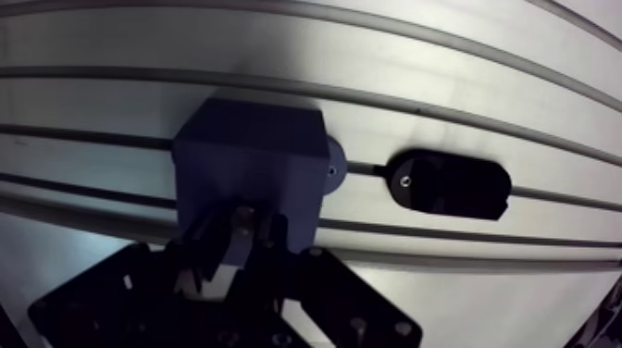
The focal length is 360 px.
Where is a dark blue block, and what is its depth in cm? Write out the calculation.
Pixel: (251, 147)
Edge pixels: (174, 159), (324, 184)
Span in pixels = √((324 − 174)² + (184 − 159)²) = 152 px
True span ≈ 7.3 cm
Depth = focal length × true span ÷ span in pixels = 360 × 7.3 ÷ 152 = 17.3 cm
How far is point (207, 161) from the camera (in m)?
0.164
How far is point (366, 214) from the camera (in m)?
0.266
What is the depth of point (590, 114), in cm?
22.3
